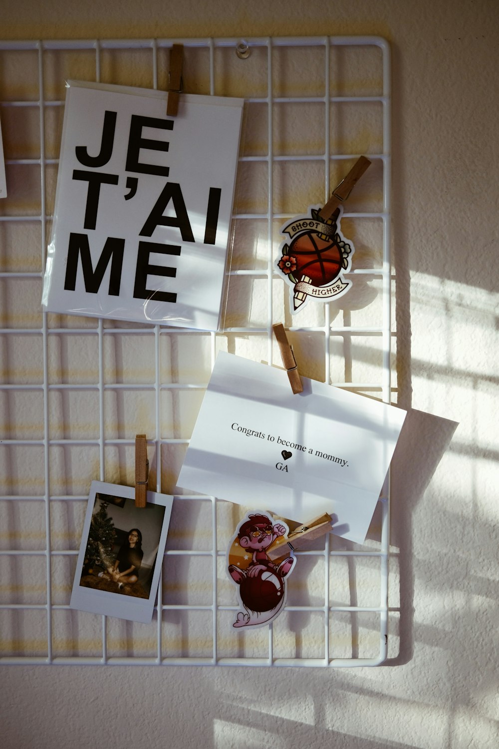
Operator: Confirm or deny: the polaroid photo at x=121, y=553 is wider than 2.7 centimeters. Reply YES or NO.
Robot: YES.
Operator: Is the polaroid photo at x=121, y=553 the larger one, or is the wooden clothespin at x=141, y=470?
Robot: polaroid photo
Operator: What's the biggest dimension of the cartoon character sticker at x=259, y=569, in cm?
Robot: 7.3
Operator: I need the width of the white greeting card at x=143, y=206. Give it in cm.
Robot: 11.2
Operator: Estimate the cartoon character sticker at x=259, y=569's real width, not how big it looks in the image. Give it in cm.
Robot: 4.1
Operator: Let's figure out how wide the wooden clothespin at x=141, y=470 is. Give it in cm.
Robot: 0.8
